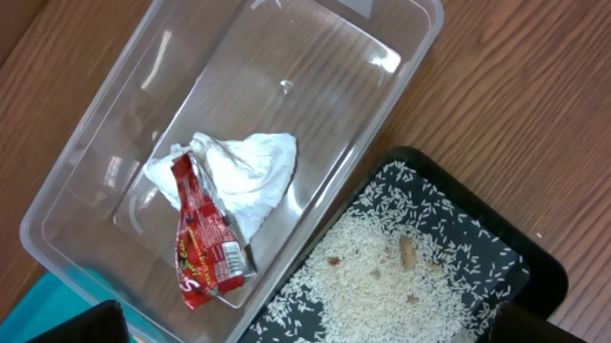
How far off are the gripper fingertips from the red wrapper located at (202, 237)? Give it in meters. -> It measures 0.261 meters.
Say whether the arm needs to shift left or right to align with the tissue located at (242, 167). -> Left for the tissue located at (242, 167).
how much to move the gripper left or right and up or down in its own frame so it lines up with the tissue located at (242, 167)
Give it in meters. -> The in-plane displacement from the gripper axis to the tissue located at (242, 167) amounts to 0.059 meters left and 0.059 meters down.
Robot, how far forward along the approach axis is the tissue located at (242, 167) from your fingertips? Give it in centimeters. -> Close to 24.6 centimeters.
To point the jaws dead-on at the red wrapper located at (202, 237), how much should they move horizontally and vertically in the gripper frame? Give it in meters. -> Move the gripper 0.094 meters left and 0.114 meters down.
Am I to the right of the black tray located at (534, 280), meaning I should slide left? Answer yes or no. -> No.
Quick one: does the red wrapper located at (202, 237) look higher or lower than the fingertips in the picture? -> The red wrapper located at (202, 237) is higher in the picture.
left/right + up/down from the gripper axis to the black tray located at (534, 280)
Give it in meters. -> The sideways and vertical offset from the gripper's axis to the black tray located at (534, 280) is 0.201 meters right and 0.148 meters down.
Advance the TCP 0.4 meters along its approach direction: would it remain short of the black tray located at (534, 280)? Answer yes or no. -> No.
